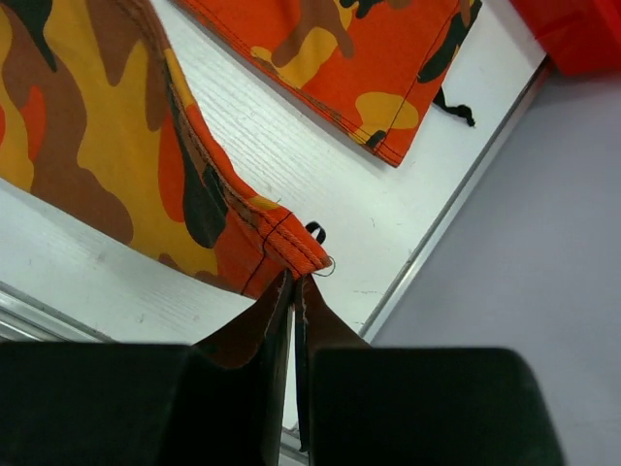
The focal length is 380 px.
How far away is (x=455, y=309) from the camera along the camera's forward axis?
33.5 centimetres

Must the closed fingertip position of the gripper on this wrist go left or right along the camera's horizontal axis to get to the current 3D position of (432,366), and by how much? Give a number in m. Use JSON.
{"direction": "right", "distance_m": 0.017}

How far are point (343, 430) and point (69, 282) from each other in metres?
0.307

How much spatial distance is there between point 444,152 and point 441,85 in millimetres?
60

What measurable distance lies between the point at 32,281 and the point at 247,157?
0.591 feet

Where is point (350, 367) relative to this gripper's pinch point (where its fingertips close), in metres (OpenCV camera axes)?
(0.010, -0.006, -0.117)

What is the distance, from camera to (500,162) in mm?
390

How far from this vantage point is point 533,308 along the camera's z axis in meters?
0.285

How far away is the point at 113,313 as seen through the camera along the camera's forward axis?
0.289 metres

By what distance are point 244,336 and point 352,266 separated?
0.266 metres

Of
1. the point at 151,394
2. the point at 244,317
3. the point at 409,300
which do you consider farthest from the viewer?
the point at 409,300

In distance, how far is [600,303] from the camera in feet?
0.833

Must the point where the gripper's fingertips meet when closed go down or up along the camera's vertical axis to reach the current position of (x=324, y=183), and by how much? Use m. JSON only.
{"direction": "up", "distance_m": 0.063}

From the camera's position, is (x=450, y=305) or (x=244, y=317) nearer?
(x=244, y=317)

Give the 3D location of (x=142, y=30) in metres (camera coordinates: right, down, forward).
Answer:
(-0.114, -0.140, 0.253)

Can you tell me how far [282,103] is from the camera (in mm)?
304

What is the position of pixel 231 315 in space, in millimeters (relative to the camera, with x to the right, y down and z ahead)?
(-66, 64, 318)

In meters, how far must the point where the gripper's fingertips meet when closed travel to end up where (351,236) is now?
0.196

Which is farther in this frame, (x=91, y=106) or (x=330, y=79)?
(x=330, y=79)

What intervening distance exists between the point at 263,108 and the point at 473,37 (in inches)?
8.32

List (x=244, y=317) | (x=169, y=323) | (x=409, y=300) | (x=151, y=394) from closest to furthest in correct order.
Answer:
(x=151, y=394) → (x=244, y=317) → (x=169, y=323) → (x=409, y=300)

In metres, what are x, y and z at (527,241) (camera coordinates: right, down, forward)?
(0.184, 0.002, 0.320)

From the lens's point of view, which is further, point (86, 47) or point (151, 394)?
point (86, 47)

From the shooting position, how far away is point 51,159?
259mm

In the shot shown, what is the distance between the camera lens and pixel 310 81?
1.004ft

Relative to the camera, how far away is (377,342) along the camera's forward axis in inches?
14.76

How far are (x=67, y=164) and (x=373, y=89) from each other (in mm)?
243
